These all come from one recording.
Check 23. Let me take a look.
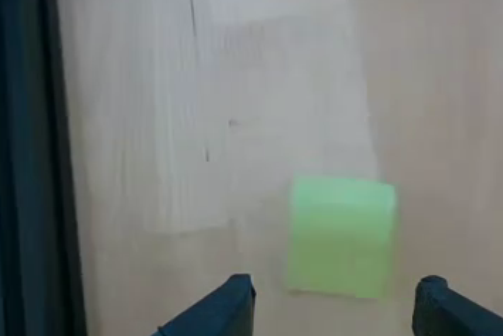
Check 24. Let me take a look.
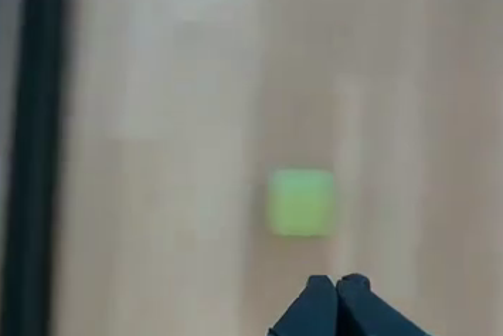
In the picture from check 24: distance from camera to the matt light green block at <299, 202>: 25 centimetres
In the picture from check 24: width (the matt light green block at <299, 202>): 4 centimetres
